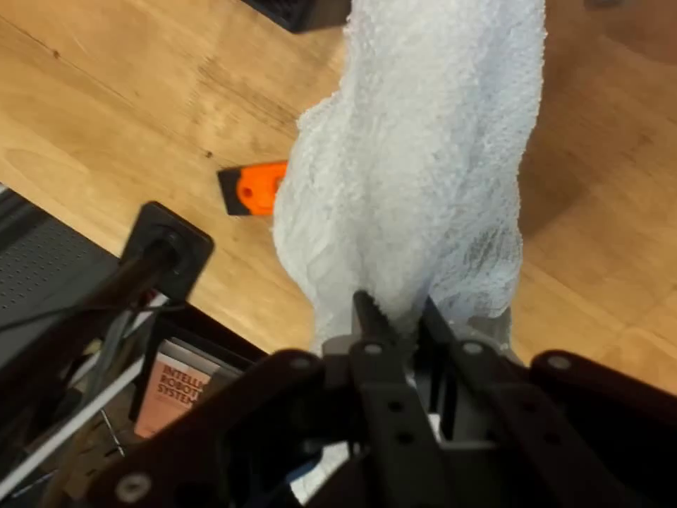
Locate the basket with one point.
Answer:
(297, 10)

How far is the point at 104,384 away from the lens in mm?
1606

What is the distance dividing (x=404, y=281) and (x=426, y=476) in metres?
0.077

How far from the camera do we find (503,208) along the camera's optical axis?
0.565 feet

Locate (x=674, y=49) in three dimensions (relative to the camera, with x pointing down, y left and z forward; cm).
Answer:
(-13.1, -21.5, 35.1)

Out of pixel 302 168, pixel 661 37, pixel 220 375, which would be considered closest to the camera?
pixel 302 168

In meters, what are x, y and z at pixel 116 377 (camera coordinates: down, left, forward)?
(0.393, 0.704, 1.592)

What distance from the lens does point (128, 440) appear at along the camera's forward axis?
1.618 meters

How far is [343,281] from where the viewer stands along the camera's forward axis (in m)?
0.172

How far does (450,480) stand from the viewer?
0.259 feet

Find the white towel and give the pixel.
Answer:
[410, 162]

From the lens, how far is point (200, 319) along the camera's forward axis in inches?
40.70

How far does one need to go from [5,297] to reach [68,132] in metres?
0.735

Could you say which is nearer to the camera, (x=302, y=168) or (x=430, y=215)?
(x=430, y=215)

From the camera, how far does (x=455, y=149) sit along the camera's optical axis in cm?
14.5

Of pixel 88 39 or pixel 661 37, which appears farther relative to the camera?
pixel 88 39

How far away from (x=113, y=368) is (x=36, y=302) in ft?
2.085

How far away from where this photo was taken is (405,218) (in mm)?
149

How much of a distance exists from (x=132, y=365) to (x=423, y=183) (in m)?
1.576
